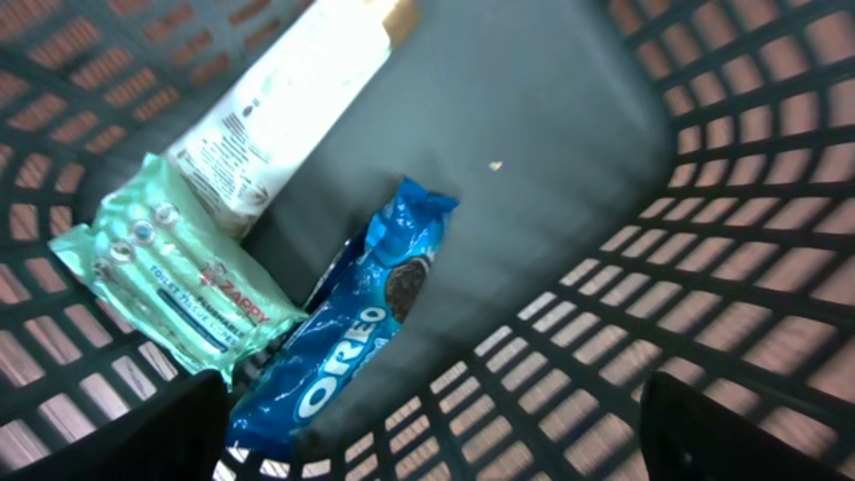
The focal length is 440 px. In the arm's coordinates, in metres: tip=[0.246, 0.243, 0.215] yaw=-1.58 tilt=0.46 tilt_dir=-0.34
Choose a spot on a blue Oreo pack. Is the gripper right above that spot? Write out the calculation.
Blue Oreo pack: pixel (352, 326)
Going straight down, the gripper lands at: (382, 291)
Offset right in the image ≈ -0.018 m
Offset up in the image ≈ -0.022 m
Image right, in the arm's axes = (cos(yaw), sin(yaw)) = (cos(-1.58), sin(-1.58)) = (-0.009, -1.000)
Image up, in the arm's axes = (-sin(yaw), cos(yaw)) = (1.000, -0.009)
Move = offset right × image right + offset up × image up = -0.018 × (-0.009, -1.000) + (-0.022) × (1.000, -0.009) = (-0.022, 0.018) m
Goal = tip + move = (0.246, 0.243) + (-0.022, 0.018) = (0.224, 0.261) m
Length of the move = √((-0.022)² + 0.018²) = 0.028 m
Lined up (within 0.02 m)? 0.028 ≥ 0.02, so no
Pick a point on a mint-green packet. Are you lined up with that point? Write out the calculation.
Mint-green packet: pixel (152, 258)
Going straight down, the gripper lands at: (382, 291)
Offset right in the image ≈ -0.123 m
Offset up in the image ≈ 0.020 m
Image right, in the arm's axes = (cos(yaw), sin(yaw)) = (cos(-1.58), sin(-1.58)) = (-0.009, -1.000)
Image up, in the arm's axes = (-sin(yaw), cos(yaw)) = (1.000, -0.009)
Move = offset right × image right + offset up × image up = -0.123 × (-0.009, -1.000) + 0.020 × (1.000, -0.009) = (0.021, 0.123) m
Goal = tip + move = (0.246, 0.243) + (0.021, 0.123) = (0.267, 0.366) m
Length of the move = √(0.021² + 0.123²) = 0.125 m
Lined up (within 0.02 m)? 0.125 ≥ 0.02, so no
